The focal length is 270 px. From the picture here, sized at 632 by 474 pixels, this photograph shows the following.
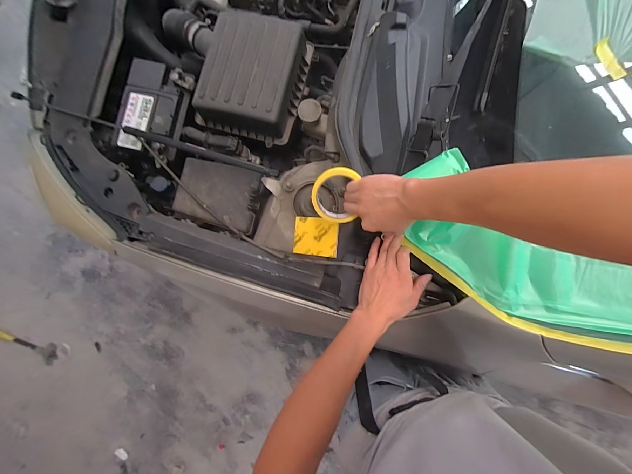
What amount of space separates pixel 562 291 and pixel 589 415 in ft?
5.125

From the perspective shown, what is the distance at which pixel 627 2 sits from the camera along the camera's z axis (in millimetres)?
411

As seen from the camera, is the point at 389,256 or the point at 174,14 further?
the point at 174,14

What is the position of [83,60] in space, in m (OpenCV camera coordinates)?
(-0.674, -0.512, 0.794)

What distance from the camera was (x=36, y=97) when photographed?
787 millimetres

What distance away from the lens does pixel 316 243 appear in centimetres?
55.0

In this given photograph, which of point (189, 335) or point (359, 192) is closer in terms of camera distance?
point (359, 192)

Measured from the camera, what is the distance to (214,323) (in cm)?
132.7

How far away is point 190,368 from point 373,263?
4.155 ft

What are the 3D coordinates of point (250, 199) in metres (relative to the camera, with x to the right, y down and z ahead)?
(-0.158, -0.091, 0.663)

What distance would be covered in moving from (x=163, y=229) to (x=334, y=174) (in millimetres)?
426

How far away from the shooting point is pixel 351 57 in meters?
0.541

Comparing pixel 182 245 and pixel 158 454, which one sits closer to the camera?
pixel 182 245

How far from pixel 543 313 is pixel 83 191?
998 mm

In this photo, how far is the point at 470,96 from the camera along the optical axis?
1.647 feet

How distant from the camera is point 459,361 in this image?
1.809ft

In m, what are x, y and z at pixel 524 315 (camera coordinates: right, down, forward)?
(0.340, 0.128, 0.446)

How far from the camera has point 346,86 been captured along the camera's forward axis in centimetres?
53.8

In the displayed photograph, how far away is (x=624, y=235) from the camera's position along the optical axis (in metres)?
0.177

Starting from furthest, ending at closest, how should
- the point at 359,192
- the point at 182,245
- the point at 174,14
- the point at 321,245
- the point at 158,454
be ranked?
the point at 158,454 > the point at 174,14 > the point at 182,245 > the point at 321,245 > the point at 359,192

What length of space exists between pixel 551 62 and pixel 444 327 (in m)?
0.484

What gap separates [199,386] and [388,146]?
1.420m

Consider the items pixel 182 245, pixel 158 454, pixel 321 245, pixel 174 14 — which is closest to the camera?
pixel 321 245
